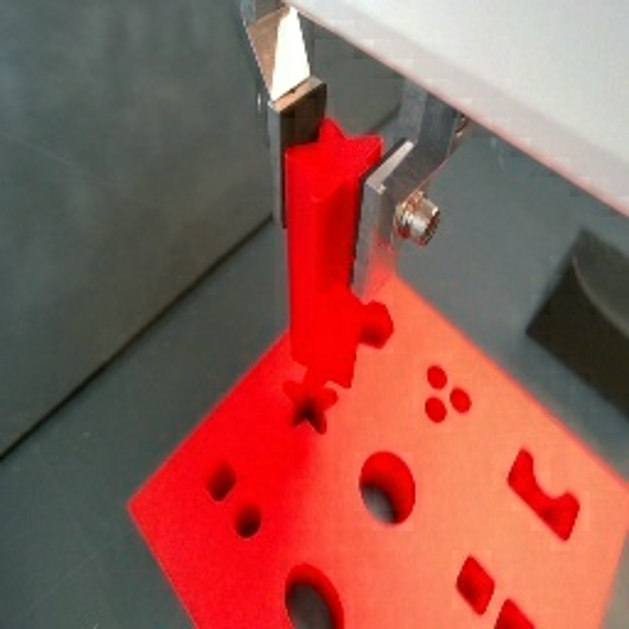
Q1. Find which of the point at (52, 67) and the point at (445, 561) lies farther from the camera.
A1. the point at (52, 67)

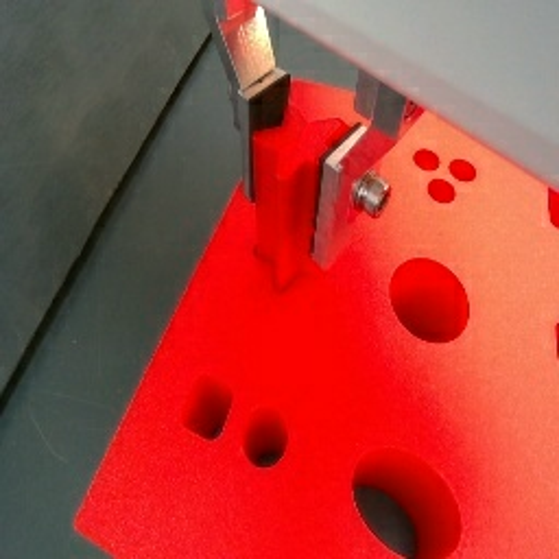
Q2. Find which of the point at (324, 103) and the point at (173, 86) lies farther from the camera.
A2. the point at (173, 86)

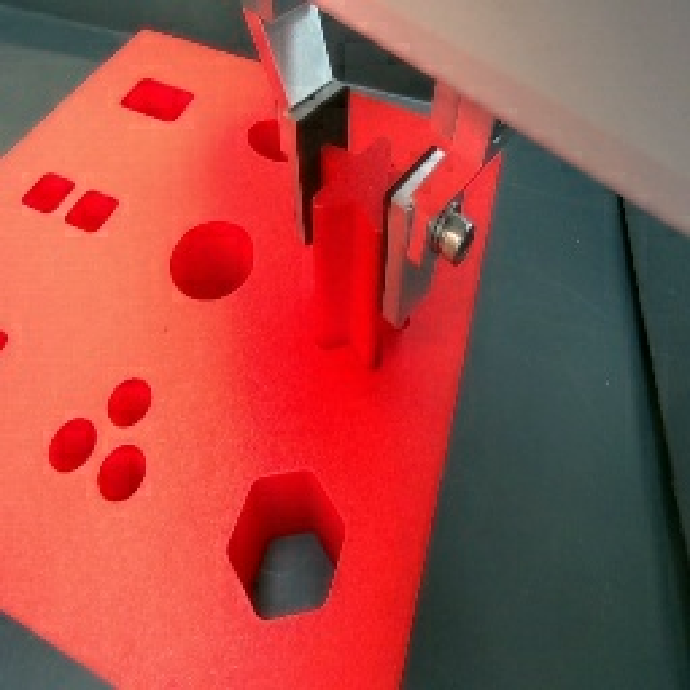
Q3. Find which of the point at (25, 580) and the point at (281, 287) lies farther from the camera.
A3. the point at (281, 287)

